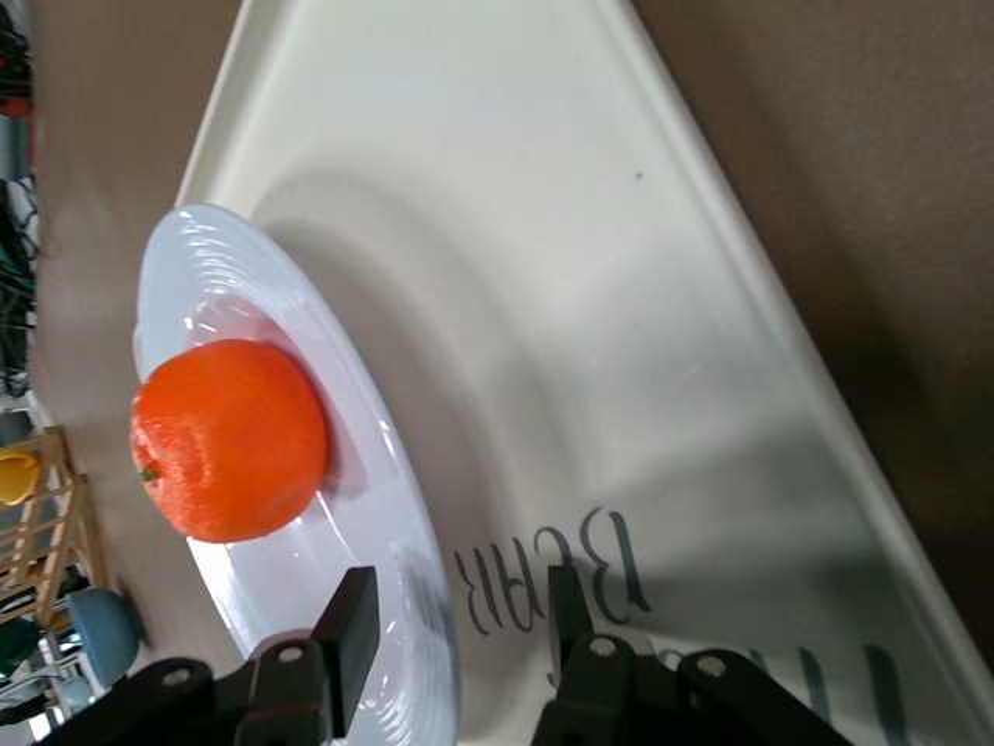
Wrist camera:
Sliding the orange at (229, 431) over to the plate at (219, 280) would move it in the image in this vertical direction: up.
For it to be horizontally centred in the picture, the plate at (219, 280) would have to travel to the right.
